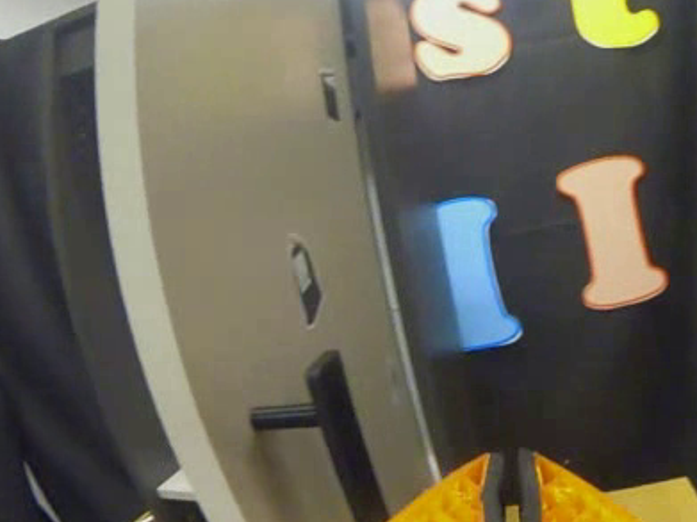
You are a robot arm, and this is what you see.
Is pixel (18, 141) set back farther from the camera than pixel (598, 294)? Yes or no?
yes
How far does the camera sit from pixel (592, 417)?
99.3 cm
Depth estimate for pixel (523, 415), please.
100.6 cm
